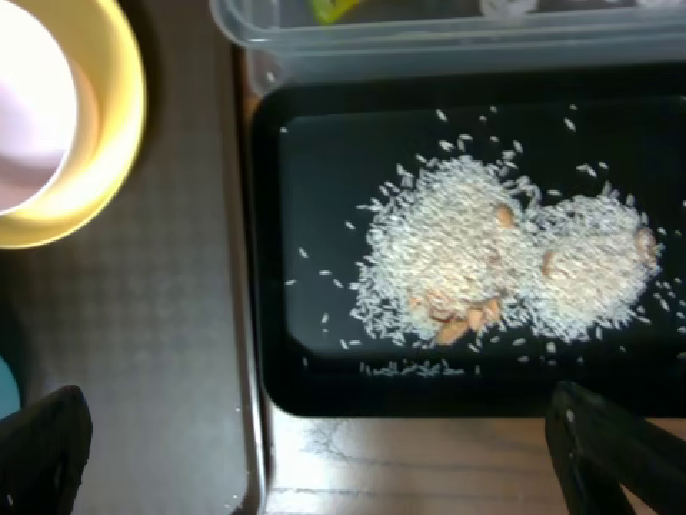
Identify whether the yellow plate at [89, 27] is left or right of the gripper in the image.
Left
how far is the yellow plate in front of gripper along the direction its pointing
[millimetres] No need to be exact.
244 millimeters
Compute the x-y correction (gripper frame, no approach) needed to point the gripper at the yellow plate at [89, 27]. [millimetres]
Left by 137 millimeters / up by 81 millimeters
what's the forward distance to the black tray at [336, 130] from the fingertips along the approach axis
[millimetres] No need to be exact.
220 millimeters
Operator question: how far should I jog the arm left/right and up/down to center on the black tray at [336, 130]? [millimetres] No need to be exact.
Right by 16 millimeters / up by 22 millimeters
